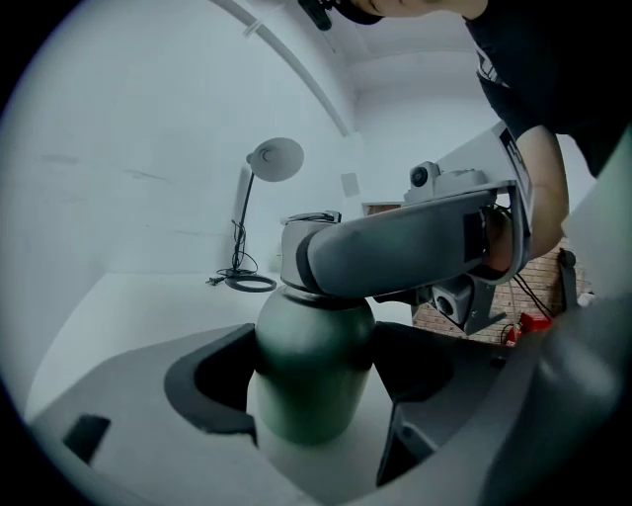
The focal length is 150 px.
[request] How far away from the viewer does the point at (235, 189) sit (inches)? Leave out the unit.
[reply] 20.6
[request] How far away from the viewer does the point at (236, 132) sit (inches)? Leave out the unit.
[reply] 18.6
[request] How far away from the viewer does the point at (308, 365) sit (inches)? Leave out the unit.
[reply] 2.9
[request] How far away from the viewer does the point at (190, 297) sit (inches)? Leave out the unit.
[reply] 9.9
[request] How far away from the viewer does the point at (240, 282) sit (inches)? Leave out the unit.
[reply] 17.1
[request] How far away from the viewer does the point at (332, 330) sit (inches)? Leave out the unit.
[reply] 3.0
